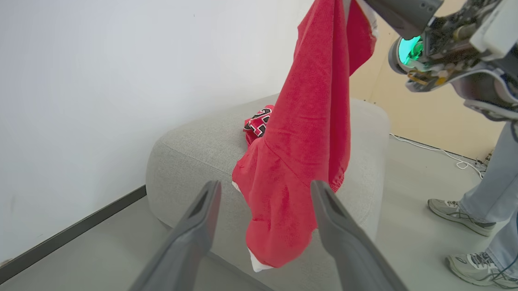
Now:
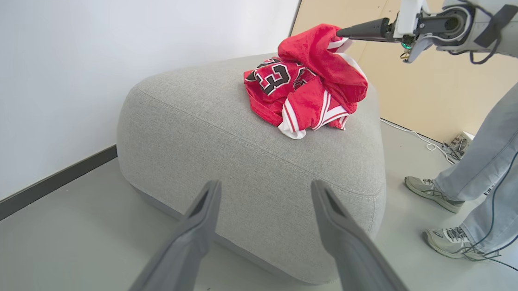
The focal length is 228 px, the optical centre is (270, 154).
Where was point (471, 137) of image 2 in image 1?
hidden
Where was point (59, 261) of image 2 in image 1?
[101, 283]
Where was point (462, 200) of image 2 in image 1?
[492, 222]
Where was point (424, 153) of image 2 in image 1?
[454, 172]
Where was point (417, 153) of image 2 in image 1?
[444, 173]
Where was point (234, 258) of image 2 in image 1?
[246, 283]
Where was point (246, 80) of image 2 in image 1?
[244, 128]
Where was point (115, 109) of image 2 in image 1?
[148, 154]
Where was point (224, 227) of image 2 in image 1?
[230, 254]
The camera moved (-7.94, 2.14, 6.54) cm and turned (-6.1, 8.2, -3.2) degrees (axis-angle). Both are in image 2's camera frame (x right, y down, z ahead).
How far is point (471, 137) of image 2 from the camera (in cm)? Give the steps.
Match in image 1: hidden, so can't triangulate
Depth by eye ~ 151.4 cm
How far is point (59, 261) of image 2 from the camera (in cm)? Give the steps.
Match in image 1: (101, 283)
Lens distortion: too large to triangulate
Depth by eye ~ 41.7 cm
